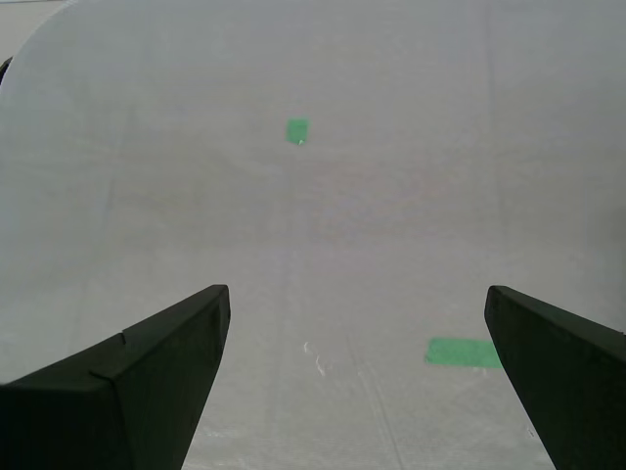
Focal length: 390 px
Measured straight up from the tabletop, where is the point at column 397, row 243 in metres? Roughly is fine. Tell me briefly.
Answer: It's 0.00 m up.
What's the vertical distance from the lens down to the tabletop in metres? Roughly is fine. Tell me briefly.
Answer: It's 0.29 m up.
